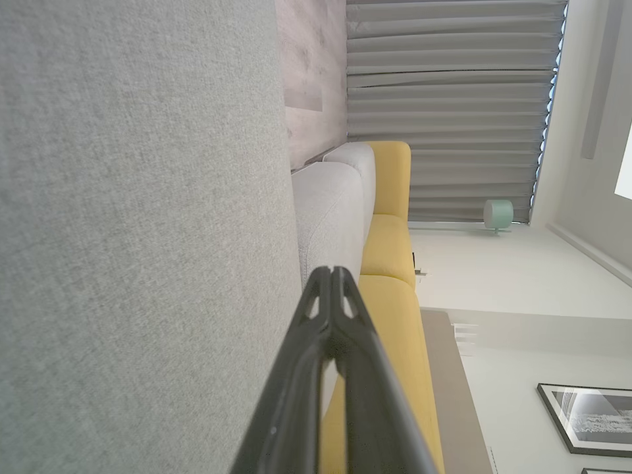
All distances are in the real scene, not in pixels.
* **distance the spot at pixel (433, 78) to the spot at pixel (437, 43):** 31 cm
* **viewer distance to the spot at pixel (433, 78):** 320 cm
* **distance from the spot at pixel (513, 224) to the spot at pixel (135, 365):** 404 cm
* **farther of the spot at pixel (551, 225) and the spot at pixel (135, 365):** The spot at pixel (551, 225)
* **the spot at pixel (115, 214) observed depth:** 13 cm
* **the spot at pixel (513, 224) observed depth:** 347 cm
